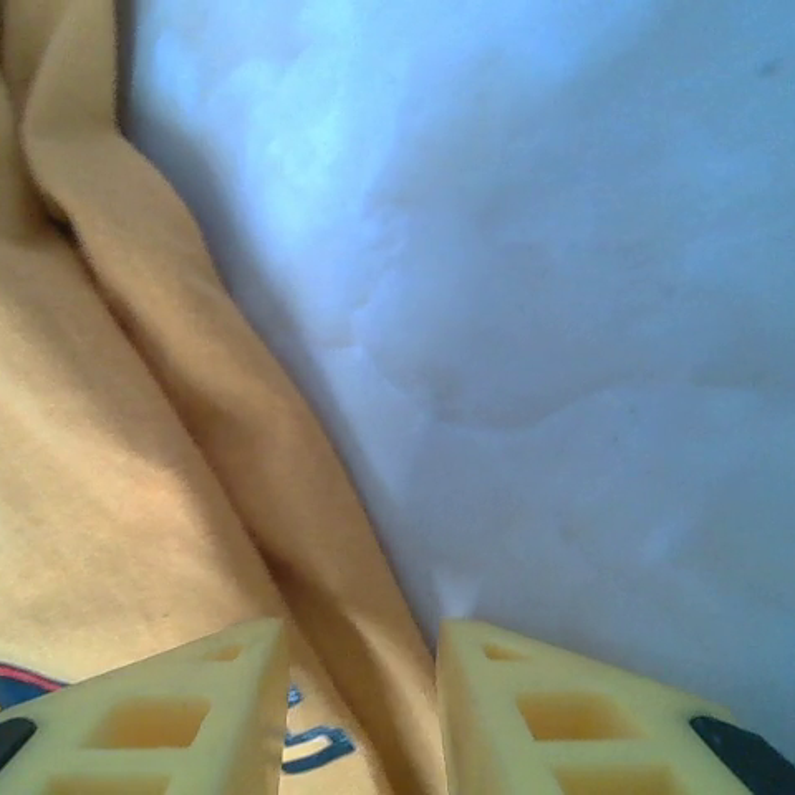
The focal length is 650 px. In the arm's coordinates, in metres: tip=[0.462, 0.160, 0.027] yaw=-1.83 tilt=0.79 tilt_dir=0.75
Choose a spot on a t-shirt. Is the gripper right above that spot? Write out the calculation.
T-shirt: pixel (85, 479)
Spot straight below the gripper: (375, 644)
Offset right in the picture ≈ -0.048 m
Offset up in the picture ≈ 0.022 m
Picture right, in the arm's axes = (cos(yaw), sin(yaw)) = (cos(-1.83), sin(-1.83)) = (-0.256, -0.967)
Picture up, in the arm's axes = (-sin(yaw), cos(yaw)) = (0.967, -0.256)
Move = offset right × picture right + offset up × picture up = -0.048 × (-0.256, -0.967) + 0.022 × (0.967, -0.256) = (0.034, 0.041) m
Target = tip + move = (0.462, 0.160) + (0.034, 0.041) = (0.496, 0.201) m
Length of the move = √(0.034² + 0.041²) = 0.053 m
Lined up (within 0.02 m)? 0.053 ≥ 0.02, so no
